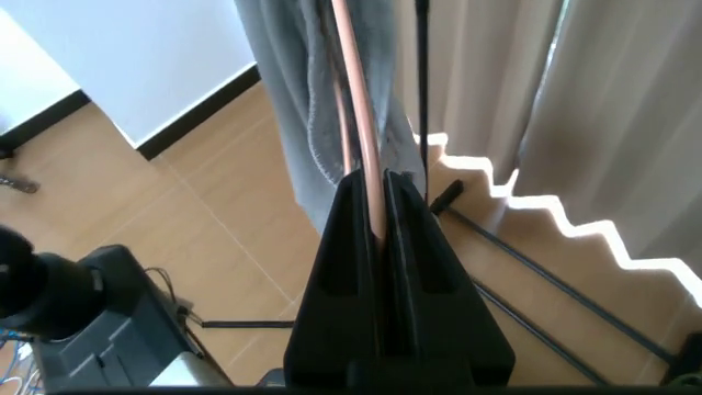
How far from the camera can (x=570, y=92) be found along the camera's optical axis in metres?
0.79

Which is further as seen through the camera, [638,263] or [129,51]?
[129,51]

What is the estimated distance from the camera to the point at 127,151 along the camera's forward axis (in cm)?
173.9

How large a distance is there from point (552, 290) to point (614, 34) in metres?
0.63

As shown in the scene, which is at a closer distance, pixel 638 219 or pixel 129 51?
pixel 638 219

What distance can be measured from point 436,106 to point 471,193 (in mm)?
302

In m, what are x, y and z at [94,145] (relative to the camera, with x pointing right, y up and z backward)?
(-1.309, 0.272, -1.824)

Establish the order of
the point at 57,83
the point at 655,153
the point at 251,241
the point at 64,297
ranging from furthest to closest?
the point at 57,83 → the point at 251,241 → the point at 655,153 → the point at 64,297

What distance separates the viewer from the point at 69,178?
1748mm

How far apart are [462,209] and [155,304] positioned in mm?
930

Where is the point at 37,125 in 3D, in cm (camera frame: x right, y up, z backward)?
(-175.6, 41.0, -199.2)

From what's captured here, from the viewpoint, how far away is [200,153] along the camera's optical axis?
1.61 metres

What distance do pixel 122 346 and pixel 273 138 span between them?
1204 millimetres

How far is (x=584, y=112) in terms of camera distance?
0.81m

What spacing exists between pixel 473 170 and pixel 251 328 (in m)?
0.88

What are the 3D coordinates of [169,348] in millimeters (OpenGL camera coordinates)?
(-194, -163, -385)

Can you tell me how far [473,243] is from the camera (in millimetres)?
1071

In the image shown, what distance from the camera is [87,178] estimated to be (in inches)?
67.66

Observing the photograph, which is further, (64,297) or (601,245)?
(601,245)

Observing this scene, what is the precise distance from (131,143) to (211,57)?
1.791 ft

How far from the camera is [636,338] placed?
86.4cm

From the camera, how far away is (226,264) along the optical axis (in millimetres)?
1281

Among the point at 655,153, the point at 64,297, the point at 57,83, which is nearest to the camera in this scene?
the point at 64,297
